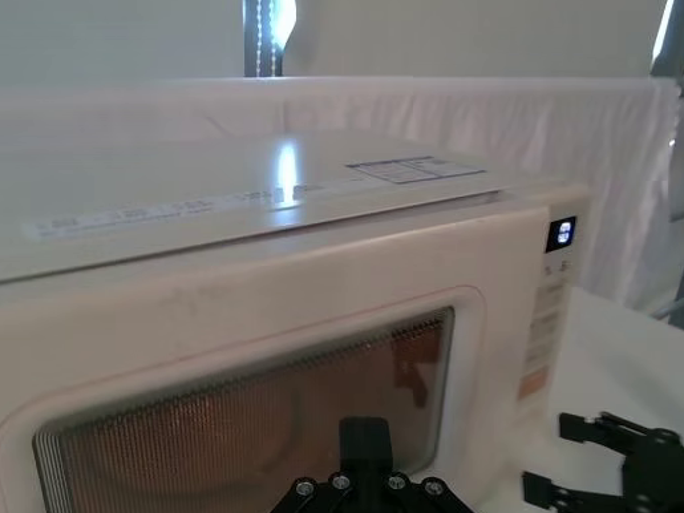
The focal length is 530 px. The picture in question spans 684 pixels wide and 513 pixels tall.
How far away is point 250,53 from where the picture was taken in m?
0.80

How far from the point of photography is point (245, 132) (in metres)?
0.58

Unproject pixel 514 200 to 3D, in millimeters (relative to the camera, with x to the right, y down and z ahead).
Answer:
(115, -38, 353)

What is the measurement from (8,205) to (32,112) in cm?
22.6

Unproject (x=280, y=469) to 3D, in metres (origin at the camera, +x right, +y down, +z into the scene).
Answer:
(-0.034, 0.119, 0.295)

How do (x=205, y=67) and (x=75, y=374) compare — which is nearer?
(x=75, y=374)

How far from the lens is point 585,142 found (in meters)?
1.03

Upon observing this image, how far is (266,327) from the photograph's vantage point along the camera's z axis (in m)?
0.25

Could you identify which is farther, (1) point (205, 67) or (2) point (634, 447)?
(1) point (205, 67)

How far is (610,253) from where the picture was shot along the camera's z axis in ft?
4.07

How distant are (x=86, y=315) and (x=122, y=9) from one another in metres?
0.63

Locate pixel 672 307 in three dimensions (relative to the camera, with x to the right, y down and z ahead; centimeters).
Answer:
(119.4, 18.4, 191.3)

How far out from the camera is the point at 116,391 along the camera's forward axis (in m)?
0.21

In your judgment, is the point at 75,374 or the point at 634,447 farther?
the point at 634,447

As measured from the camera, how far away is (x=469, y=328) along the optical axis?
0.34 metres

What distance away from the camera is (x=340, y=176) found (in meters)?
0.38

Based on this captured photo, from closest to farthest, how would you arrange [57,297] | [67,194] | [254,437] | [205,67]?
[57,297] < [254,437] < [67,194] < [205,67]

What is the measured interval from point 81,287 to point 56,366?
0.03 metres

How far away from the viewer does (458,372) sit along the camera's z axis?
1.141ft

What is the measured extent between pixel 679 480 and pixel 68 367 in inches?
13.25

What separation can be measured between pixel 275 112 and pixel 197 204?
0.33 meters

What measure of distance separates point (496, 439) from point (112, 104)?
45.4 cm

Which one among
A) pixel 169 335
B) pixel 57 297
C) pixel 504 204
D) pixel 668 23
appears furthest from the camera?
pixel 668 23
